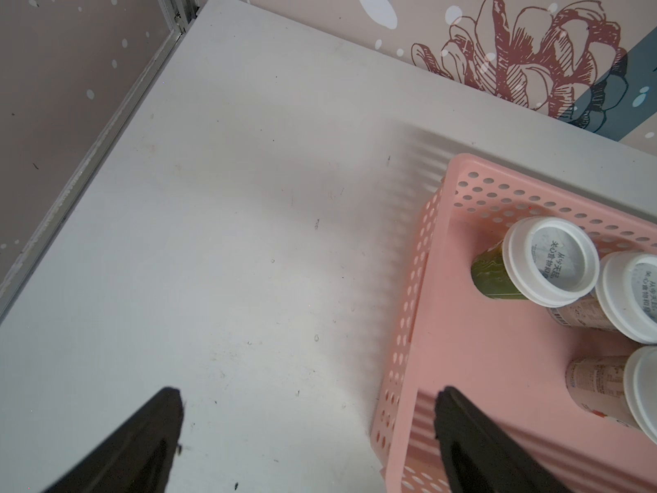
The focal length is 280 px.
pixel x=576, y=415 depth value: 29 centimeters
pixel x=126, y=297/pixel x=629, y=130 farther from lens: pixel x=629, y=130
pixel x=306, y=120 distance to camera: 33 centimeters
depth of pixel x=6, y=42: 22 centimeters
pixel x=408, y=452 or pixel x=441, y=115 in front: pixel x=408, y=452
